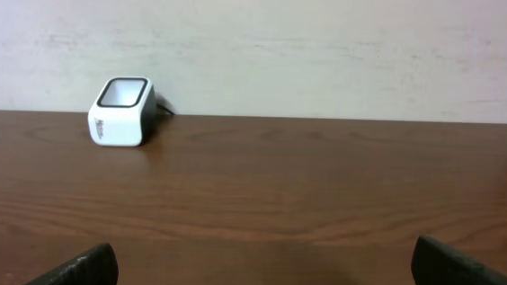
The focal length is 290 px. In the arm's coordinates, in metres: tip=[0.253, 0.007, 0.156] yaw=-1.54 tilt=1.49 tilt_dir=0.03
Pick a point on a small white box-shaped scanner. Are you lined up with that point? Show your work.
Small white box-shaped scanner: pixel (122, 113)
Where the gripper would land if it went straight down: below the image
Offset right in the image ≈ -0.217 m
Offset up in the image ≈ 0.377 m
Image right, in the arm's axes = (cos(yaw), sin(yaw)) = (cos(-1.54), sin(-1.54)) = (0.031, -1.000)
Image up, in the arm's axes = (-sin(yaw), cos(yaw)) = (1.000, 0.031)
Move = offset right × image right + offset up × image up = -0.217 × (0.031, -1.000) + 0.377 × (1.000, 0.031) = (0.370, 0.229) m
Goal = tip + move = (0.253, 0.007) + (0.370, 0.229) = (0.623, 0.236) m
Length of the move = √(0.370² + 0.229²) = 0.435 m
Lined up (within 0.02 m)? 0.435 ≥ 0.02, so no
